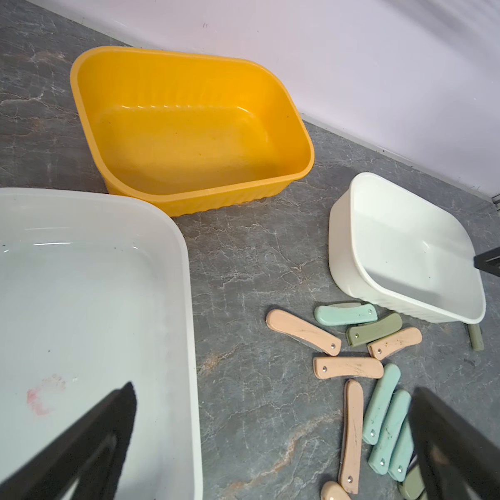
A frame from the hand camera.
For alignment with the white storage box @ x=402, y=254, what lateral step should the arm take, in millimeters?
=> Right: 230 millimeters.
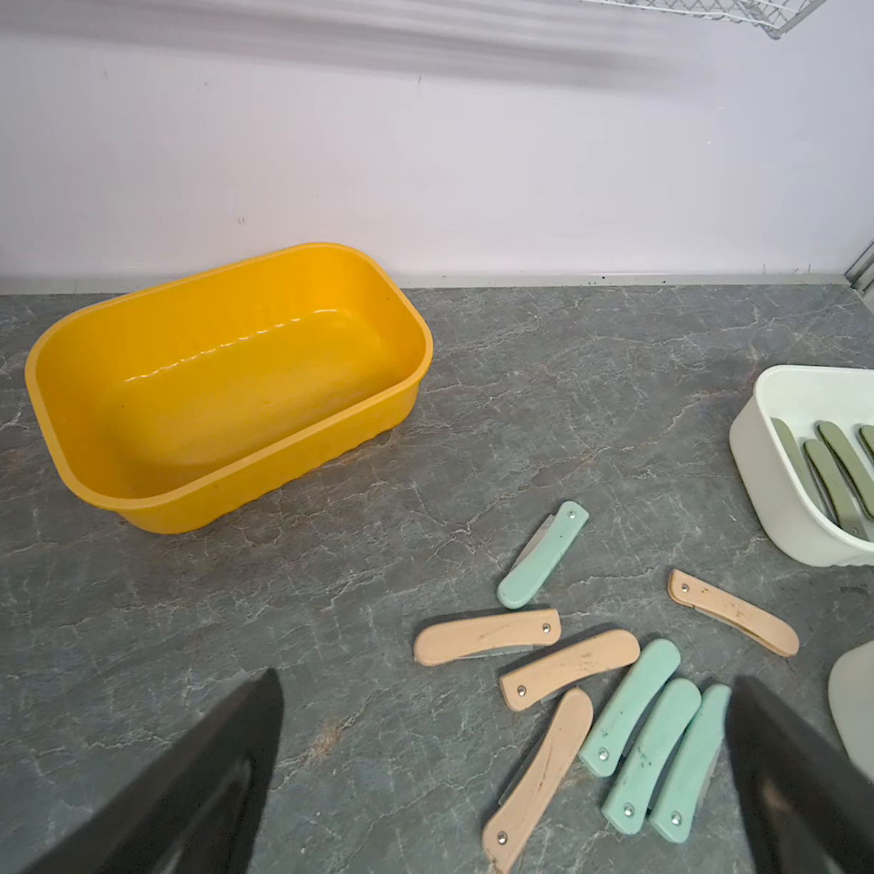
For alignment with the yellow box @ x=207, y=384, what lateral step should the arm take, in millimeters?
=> Left: 225 millimeters.
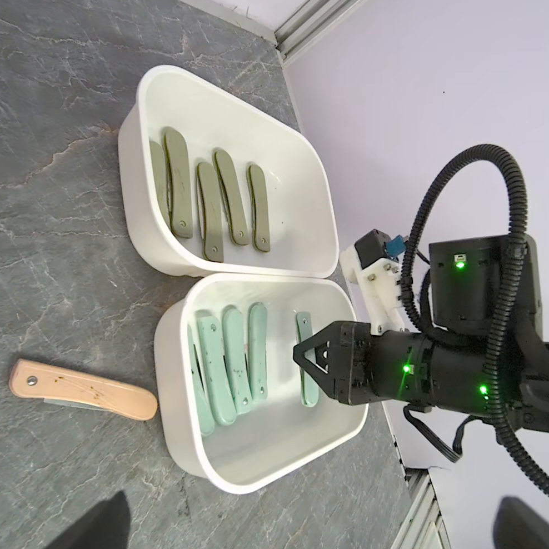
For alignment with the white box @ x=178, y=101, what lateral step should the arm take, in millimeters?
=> Left: 110 millimeters.
